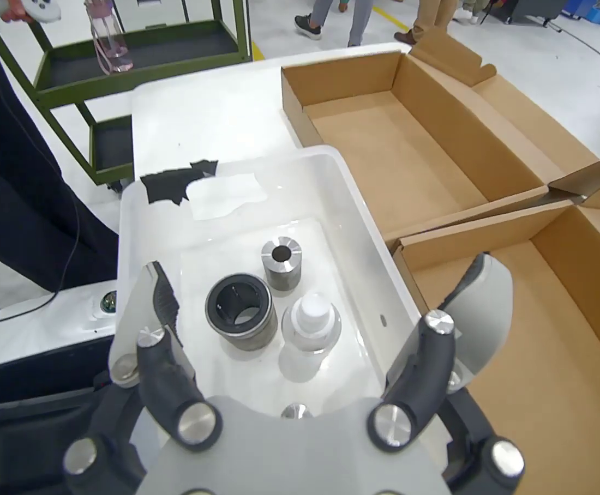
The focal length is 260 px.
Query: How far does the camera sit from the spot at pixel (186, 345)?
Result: The camera is 9.9 in from the spot at pixel (186, 345).
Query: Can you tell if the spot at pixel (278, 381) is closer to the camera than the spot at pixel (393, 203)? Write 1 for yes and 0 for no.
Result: 1
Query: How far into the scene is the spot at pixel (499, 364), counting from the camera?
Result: Around 9.3 in.
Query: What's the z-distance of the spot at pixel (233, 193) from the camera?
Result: Depth: 10.2 in.
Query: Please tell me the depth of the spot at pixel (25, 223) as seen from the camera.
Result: It's about 22.8 in away.
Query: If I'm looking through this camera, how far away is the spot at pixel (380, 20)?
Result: About 91.8 in.
